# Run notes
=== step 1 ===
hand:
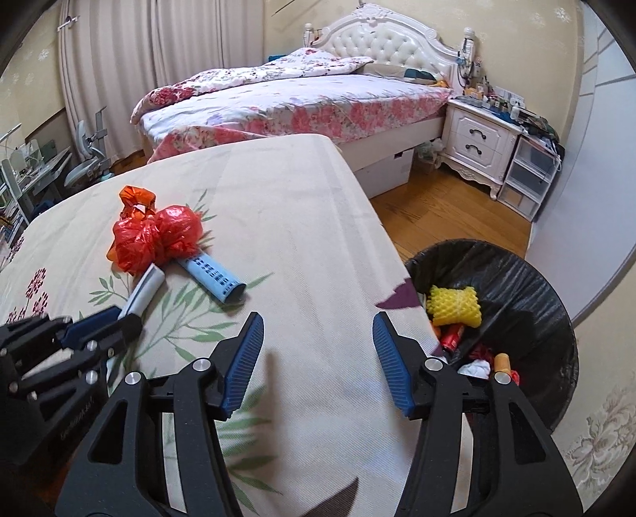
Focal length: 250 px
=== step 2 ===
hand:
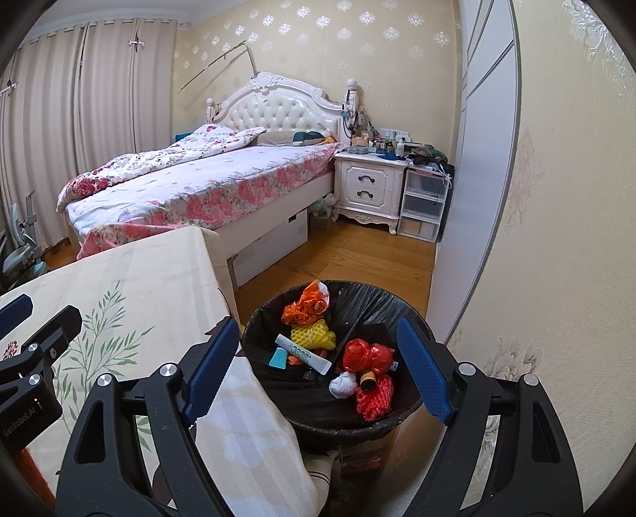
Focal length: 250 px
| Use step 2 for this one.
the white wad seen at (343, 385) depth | 331 millimeters |
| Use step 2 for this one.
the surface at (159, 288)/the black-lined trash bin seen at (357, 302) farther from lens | The black-lined trash bin seen at (357, 302) |
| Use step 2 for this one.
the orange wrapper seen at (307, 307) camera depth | 379 millimeters |
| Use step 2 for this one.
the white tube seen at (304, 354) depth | 359 millimeters |
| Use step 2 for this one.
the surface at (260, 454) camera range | 135 millimeters |
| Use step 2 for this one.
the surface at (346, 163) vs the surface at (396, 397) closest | The surface at (396, 397) |
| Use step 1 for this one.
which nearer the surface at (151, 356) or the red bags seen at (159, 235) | The surface at (151, 356) |
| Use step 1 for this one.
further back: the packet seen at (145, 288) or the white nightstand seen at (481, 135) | The white nightstand |
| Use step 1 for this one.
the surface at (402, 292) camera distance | 154 millimeters |
